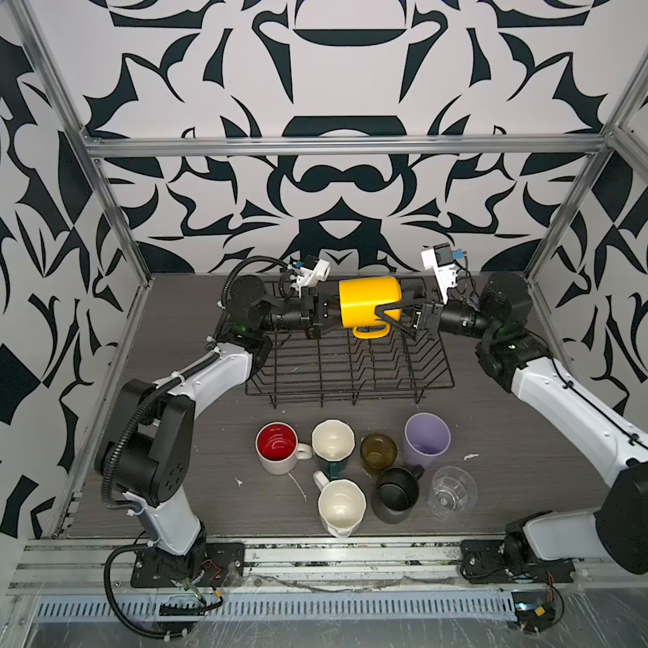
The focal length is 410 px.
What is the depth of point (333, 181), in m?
1.052
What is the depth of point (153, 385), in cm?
51.5
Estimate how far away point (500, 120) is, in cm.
93.3
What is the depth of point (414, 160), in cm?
100.6
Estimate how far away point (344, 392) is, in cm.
97.1
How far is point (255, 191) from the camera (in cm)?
106.9
